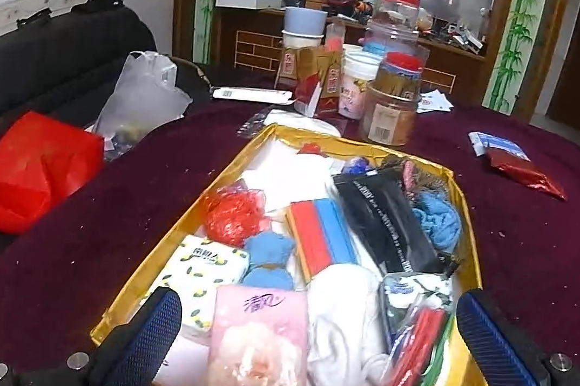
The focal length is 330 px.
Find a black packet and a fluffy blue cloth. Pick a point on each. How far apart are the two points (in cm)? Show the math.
Black packet: at (377, 208), depth ≈ 28.3 cm
Fluffy blue cloth: at (439, 219), depth ≈ 28.4 cm
Offset in the image plane ≈ 5.9 cm
Depth offset = 28.4 - 28.3 = 0.1 cm
Straight-line distance = √(offset in the image plane² + depth offset²) = √(5.9² + 0.1²) = 5.9 cm
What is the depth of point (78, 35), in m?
0.869
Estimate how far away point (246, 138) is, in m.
0.429
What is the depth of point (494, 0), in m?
1.078
